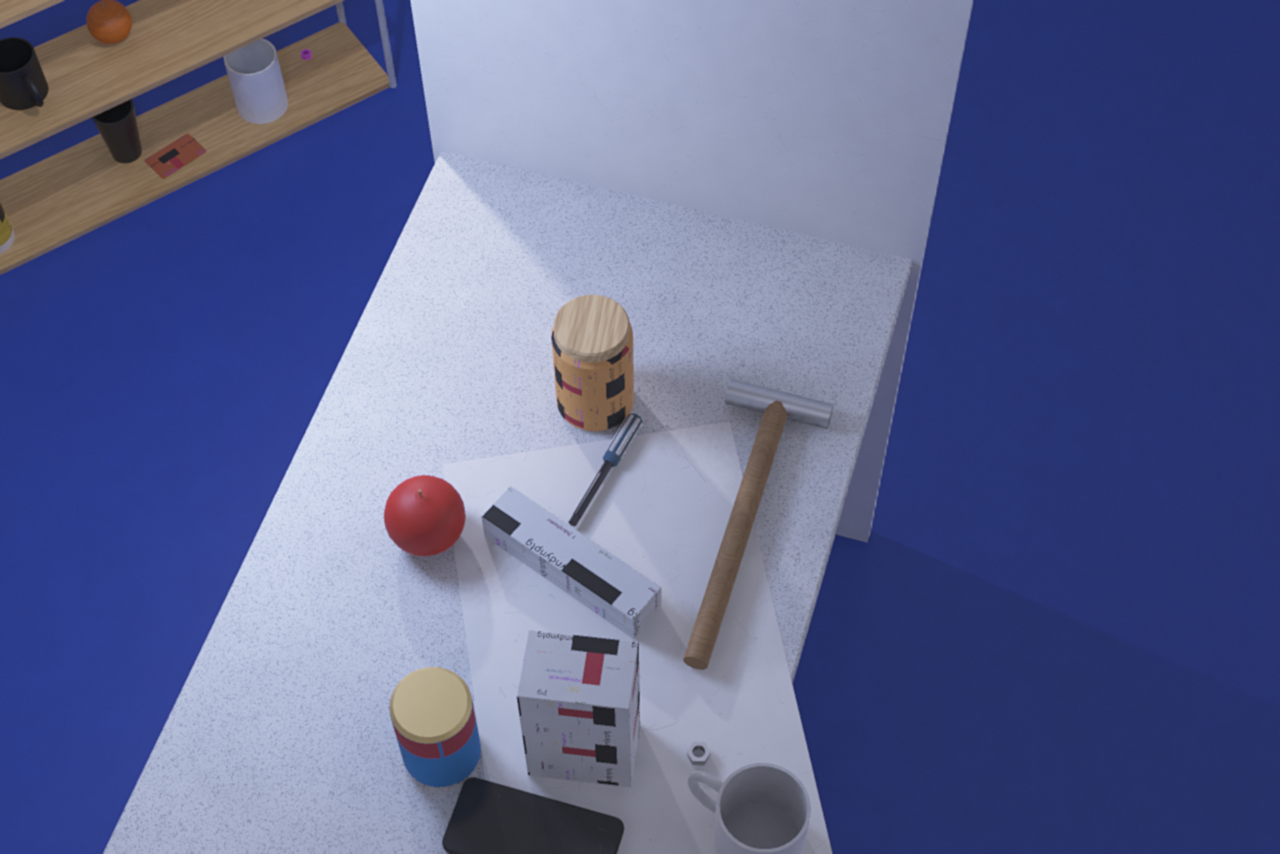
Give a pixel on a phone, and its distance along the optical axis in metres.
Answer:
(525, 824), 1.701 metres

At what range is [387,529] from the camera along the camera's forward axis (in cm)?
183.1

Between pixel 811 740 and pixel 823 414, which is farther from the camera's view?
pixel 811 740

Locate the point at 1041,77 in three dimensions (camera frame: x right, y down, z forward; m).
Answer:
(0.661, -0.575, 3.069)

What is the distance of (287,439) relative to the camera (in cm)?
269.1

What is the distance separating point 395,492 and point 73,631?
2.945 feet

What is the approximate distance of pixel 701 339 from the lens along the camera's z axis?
2009mm

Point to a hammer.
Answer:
[747,502]

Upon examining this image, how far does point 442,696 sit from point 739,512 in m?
0.374

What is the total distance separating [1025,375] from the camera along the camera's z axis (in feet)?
9.000

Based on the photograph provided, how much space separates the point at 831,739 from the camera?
2.430 m

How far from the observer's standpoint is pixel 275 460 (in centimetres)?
267.2

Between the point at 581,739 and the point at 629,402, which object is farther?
the point at 629,402

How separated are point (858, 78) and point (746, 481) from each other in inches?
16.49

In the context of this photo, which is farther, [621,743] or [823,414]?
[823,414]

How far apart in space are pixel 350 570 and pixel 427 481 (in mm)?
123

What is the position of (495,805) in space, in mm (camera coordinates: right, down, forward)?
(-133, 348, 1712)

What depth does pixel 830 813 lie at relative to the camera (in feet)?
7.792

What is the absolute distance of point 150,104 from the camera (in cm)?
305.0
